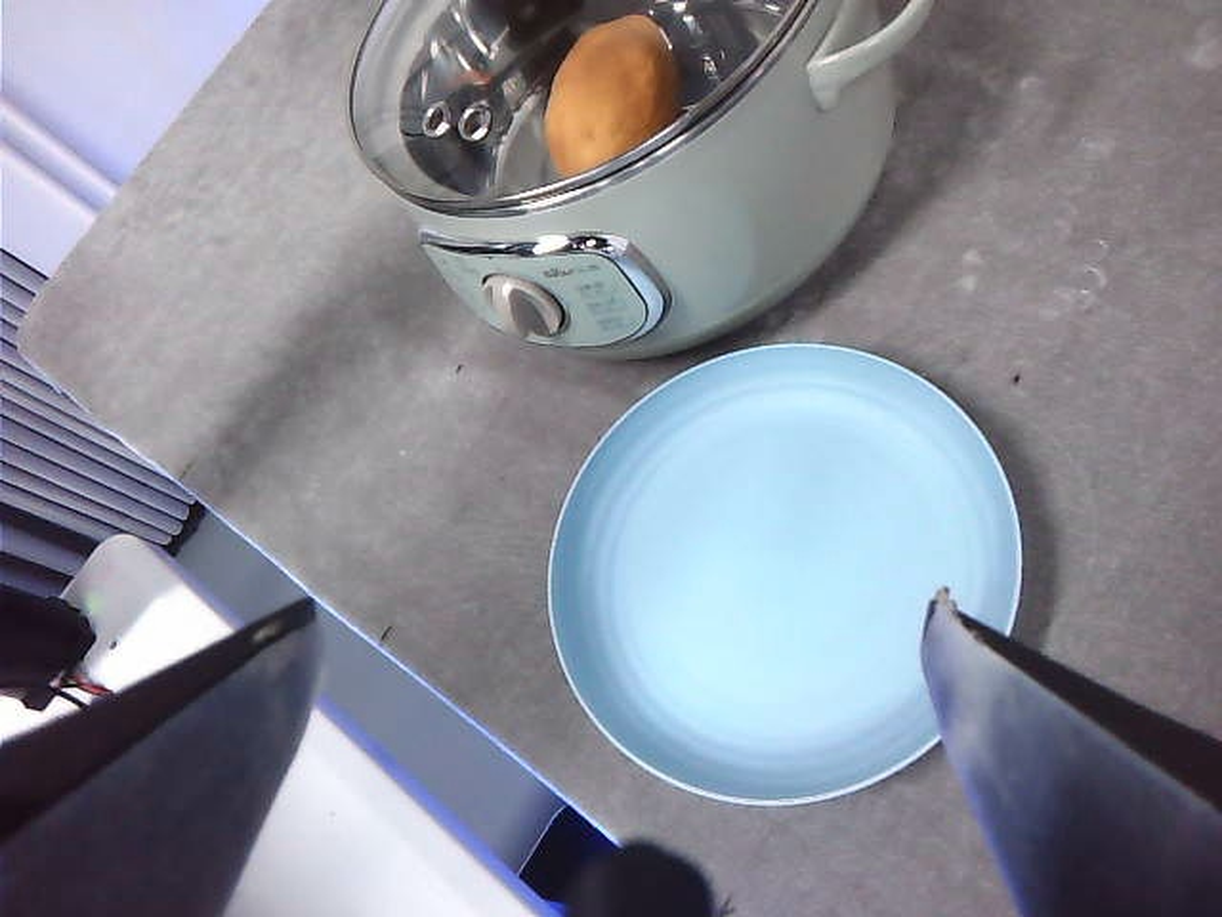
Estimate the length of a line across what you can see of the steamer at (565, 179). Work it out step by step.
Actual size ≈ 22.6 cm
Opposite edges: (380, 179), (877, 179)
Size in pixels = 877 - 380 = 497 px
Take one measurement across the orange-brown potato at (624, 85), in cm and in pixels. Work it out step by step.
Actual size ≈ 6.8 cm
Opposite edges: (545, 115), (676, 66)
Size in pixels = sqrt((676 - 545)^2 + (115 - 66)^2) = 140 px
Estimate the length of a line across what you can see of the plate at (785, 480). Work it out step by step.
Actual size ≈ 20.0 cm
Opposite edges: (647, 771), (912, 373)
Size in pixels = sqrt((912 - 647)^2 + (771 - 373)^2) = 478 px
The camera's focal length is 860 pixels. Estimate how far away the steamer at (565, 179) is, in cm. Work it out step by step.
Depth = focal length * actual size / size in pixels = 860 * 22.6 / 497 = 39.1 cm
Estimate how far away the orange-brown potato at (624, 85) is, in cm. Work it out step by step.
Depth = focal length * actual size / size in pixels = 860 * 6.8 / 140 = 41.8 cm
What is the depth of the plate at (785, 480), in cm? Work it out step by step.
Depth = focal length * actual size / size in pixels = 860 * 20.0 / 478 = 36.0 cm
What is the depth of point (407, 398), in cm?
51.9
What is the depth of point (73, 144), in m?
1.272
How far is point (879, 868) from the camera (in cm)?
31.8
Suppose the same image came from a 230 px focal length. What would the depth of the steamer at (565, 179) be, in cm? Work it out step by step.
Depth = focal length * actual size / size in pixels = 230 * 22.6 / 497 = 10.5 cm
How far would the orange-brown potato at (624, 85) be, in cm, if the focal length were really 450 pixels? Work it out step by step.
Depth = focal length * actual size / size in pixels = 450 * 6.8 / 140 = 21.9 cm
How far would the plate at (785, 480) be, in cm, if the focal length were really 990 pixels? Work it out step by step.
Depth = focal length * actual size / size in pixels = 990 * 20.0 / 478 = 41.4 cm
